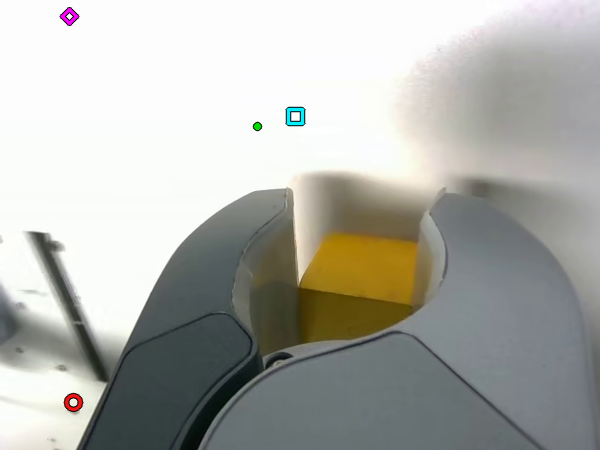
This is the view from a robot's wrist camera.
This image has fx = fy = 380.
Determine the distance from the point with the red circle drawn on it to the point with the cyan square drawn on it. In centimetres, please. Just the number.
37.4
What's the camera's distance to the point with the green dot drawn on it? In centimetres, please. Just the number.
17.3
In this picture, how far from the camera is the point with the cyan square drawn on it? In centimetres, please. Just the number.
16.5
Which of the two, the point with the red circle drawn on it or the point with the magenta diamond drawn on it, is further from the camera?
point with the red circle drawn on it
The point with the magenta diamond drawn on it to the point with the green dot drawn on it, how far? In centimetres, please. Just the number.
10.6
